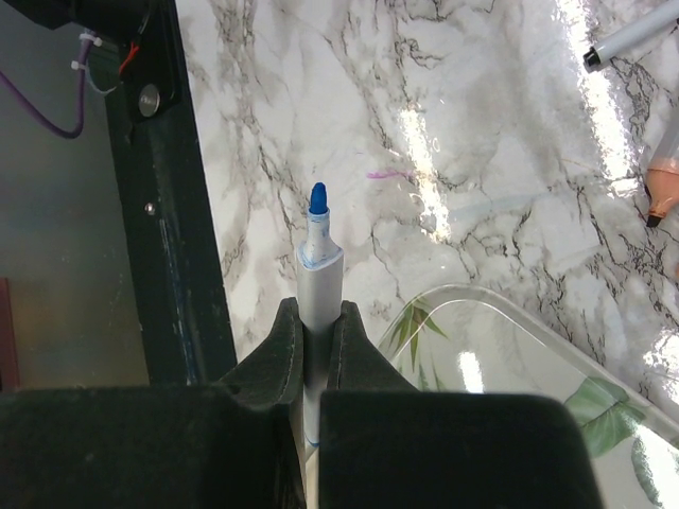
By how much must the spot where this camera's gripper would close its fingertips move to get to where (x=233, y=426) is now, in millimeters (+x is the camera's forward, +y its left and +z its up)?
(-109, 4, 3)

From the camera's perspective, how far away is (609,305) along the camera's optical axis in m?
0.21

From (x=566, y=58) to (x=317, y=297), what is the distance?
0.644 ft

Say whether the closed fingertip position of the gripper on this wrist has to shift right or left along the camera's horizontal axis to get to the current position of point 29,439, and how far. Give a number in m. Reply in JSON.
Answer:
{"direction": "left", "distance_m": 0.018}

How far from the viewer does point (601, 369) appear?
7.82 inches

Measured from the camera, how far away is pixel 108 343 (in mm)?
444

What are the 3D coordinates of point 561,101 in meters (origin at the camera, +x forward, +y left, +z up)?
(0.221, -0.118, 0.083)

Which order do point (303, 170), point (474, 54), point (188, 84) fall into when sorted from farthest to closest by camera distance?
1. point (188, 84)
2. point (303, 170)
3. point (474, 54)

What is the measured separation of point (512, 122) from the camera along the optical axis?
23.4 centimetres

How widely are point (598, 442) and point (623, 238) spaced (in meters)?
0.11

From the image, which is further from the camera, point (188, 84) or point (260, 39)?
point (188, 84)

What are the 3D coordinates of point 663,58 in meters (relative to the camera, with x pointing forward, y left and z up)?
(0.199, -0.155, 0.095)

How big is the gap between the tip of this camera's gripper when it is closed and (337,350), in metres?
0.05

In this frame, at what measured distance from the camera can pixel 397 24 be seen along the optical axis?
0.27 meters

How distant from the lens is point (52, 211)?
0.50 meters

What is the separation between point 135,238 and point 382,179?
0.27 metres

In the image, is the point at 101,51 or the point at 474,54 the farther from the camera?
the point at 101,51

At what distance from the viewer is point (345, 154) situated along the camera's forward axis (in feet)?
0.95

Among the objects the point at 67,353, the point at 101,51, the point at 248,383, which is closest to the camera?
the point at 248,383

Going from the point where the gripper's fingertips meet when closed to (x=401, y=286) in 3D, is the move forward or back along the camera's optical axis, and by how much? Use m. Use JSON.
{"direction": "forward", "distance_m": 0.123}

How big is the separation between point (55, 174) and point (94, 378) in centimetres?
24.4

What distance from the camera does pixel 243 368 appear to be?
0.288 feet

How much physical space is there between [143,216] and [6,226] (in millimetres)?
303

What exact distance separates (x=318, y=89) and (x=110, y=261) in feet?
0.96

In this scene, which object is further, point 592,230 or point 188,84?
point 188,84

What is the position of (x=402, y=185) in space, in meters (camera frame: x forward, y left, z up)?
(0.270, -0.039, 0.046)

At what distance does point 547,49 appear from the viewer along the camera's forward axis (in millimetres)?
223
